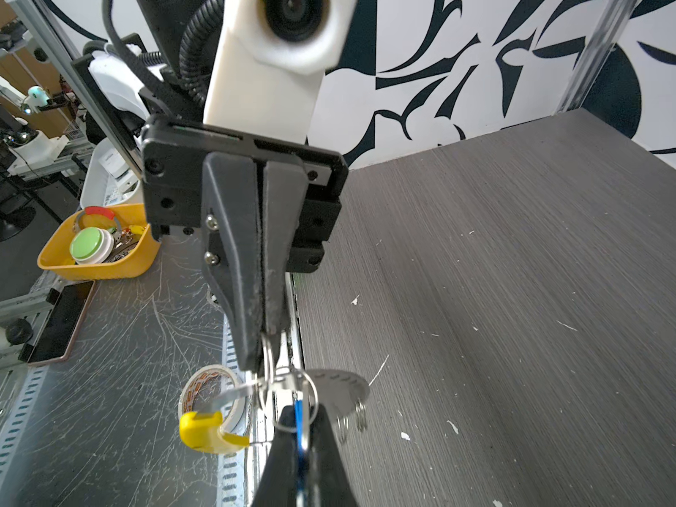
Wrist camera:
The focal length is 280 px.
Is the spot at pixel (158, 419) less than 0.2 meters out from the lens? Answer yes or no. no
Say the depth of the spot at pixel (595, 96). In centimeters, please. about 72.9 centimeters
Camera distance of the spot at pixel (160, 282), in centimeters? about 53.8 centimeters
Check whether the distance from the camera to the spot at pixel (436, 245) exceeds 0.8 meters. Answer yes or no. no
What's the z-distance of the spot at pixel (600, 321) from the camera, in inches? about 17.4 inches
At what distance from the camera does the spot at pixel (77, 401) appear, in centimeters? about 41.2 centimeters
